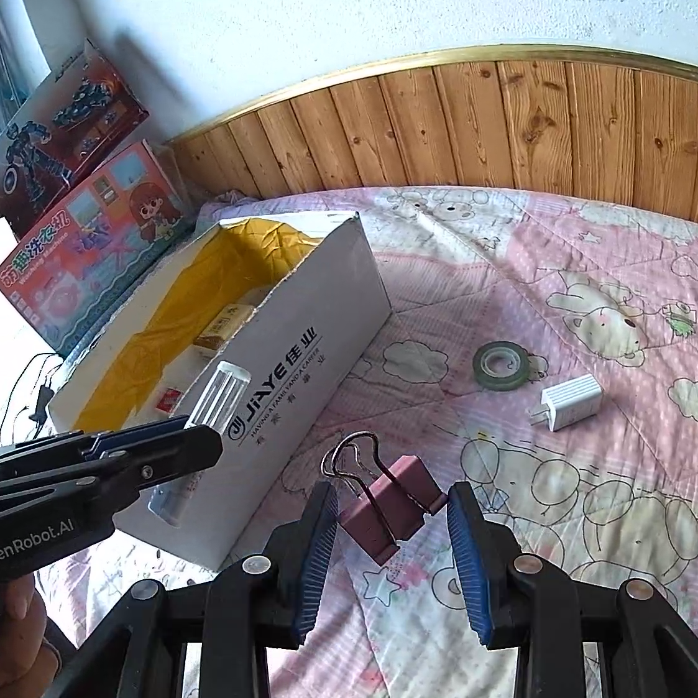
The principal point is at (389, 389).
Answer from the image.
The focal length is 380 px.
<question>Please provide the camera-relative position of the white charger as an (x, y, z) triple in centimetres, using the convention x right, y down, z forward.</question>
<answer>(13.0, 0.5, 24.7)</answer>
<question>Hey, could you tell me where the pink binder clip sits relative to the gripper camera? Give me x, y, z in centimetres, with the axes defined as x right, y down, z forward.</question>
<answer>(-0.2, 4.0, 12.1)</answer>
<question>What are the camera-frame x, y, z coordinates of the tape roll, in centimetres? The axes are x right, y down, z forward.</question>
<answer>(9.2, -2.5, 31.4)</answer>
